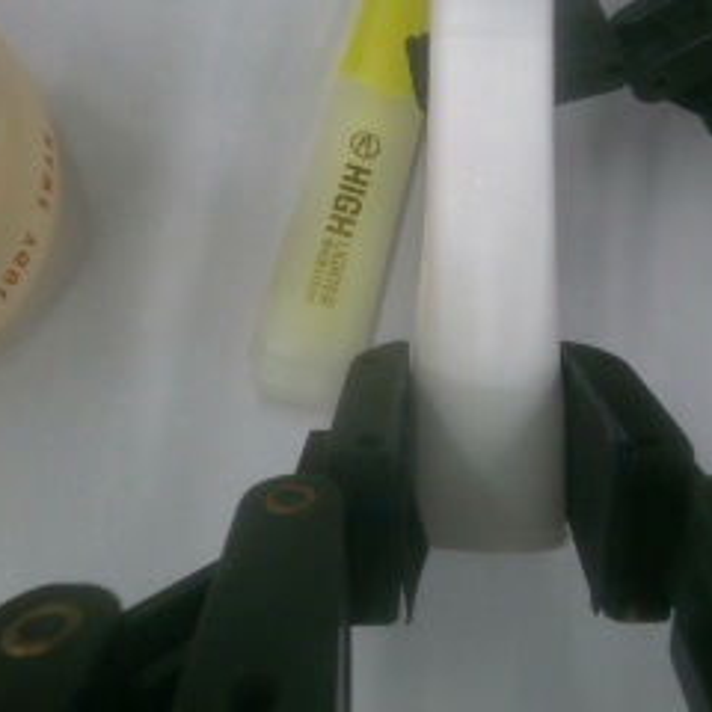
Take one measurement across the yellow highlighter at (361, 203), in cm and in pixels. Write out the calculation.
Actual span ≈ 2.4 cm
Edge pixels: (304, 186), (398, 214)
Span in pixels = sqrt((398 - 304)^2 + (214 - 186)^2) = 98 px
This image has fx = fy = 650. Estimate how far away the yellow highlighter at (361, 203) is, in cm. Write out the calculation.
Depth = focal length * actual span / span in pixels = 650 * 2.4 / 98 = 15.9 cm
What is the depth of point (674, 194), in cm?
19.0
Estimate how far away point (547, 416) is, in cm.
8.5
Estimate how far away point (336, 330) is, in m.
0.146
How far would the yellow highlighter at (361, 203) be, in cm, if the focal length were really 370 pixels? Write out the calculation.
Depth = focal length * actual span / span in pixels = 370 * 2.4 / 98 = 9.1 cm
